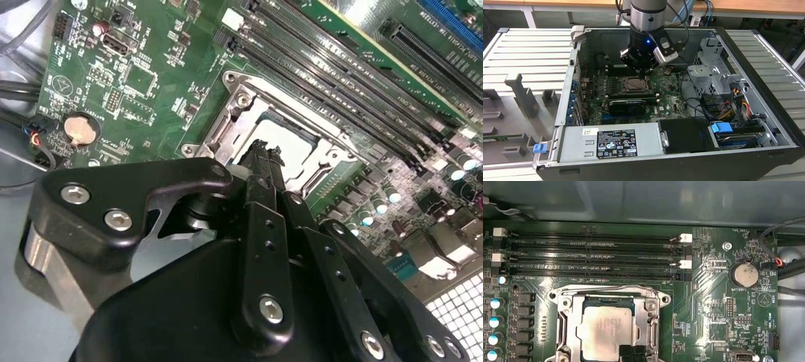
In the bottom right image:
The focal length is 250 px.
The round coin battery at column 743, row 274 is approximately 0.023 m in width.
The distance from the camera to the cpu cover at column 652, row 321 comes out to 0.198 m.
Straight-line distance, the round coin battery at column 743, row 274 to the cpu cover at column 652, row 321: 0.084 m.
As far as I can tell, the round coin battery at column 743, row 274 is 0.200 m from the camera.
